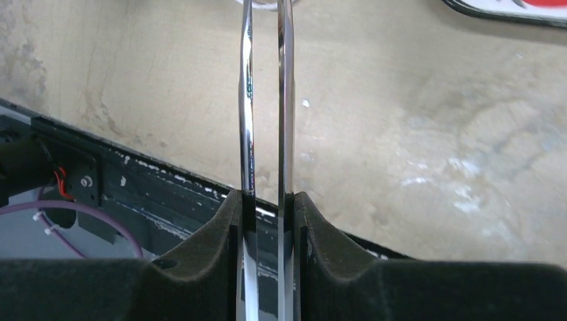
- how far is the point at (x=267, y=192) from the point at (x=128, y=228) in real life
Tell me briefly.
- Around 19.6 centimetres.
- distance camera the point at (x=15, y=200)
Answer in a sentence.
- It's 45.0 centimetres away.
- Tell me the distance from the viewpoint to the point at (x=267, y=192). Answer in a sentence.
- The depth is 31.0 centimetres.
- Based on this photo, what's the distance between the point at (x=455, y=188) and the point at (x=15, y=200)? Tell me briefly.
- Estimated: 53.1 centimetres.
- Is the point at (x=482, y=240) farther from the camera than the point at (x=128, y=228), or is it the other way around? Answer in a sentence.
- The point at (x=128, y=228) is further away.
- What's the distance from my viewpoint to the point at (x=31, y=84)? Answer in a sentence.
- The depth is 41.1 centimetres.
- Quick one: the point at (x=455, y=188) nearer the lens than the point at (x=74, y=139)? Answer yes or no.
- Yes.
